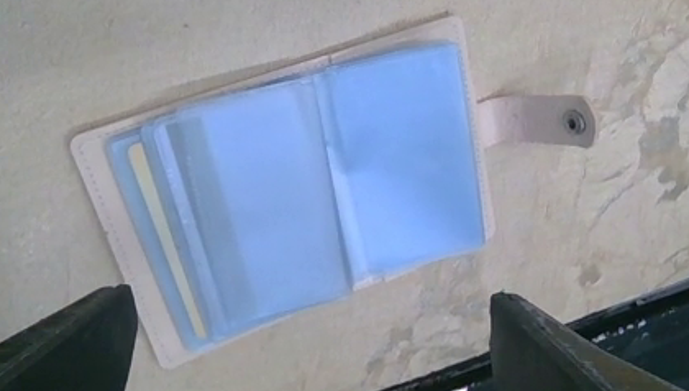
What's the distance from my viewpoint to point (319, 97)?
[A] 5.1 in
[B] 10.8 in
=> B
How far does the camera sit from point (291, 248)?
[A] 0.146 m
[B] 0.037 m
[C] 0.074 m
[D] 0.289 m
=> D
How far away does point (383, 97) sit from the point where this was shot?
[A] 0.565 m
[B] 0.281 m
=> B
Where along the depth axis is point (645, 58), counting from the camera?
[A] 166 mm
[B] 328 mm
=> B
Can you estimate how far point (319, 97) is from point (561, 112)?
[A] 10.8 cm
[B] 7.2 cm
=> A
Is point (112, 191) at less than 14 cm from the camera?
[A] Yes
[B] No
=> B
